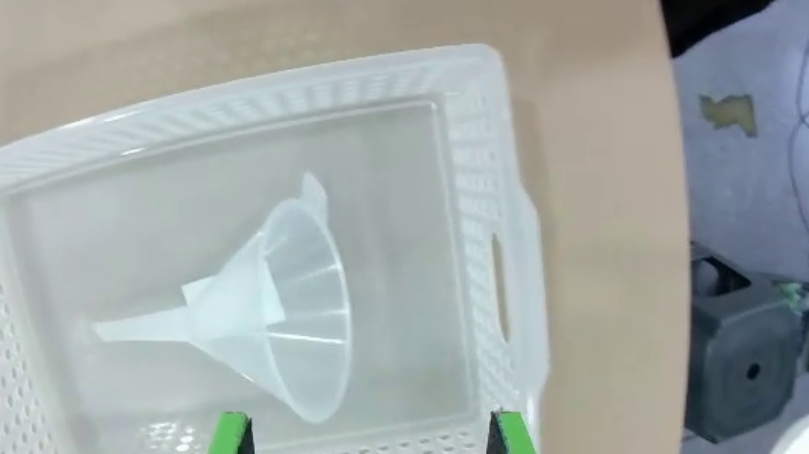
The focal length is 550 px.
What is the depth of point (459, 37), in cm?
26.6
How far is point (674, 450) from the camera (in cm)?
33.5
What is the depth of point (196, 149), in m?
0.276
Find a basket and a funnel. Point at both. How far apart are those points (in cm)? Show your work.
Basket: at (499, 230), depth ≈ 23.5 cm
Funnel: at (271, 314), depth ≈ 30.0 cm
Gap across the image ≈ 11.5 cm
Depth gap = 30.0 − 23.5 = 6.5 cm
Distance = √(gap across the image² + depth gap²) = √(11.5² + 6.5²) = 13.2 cm
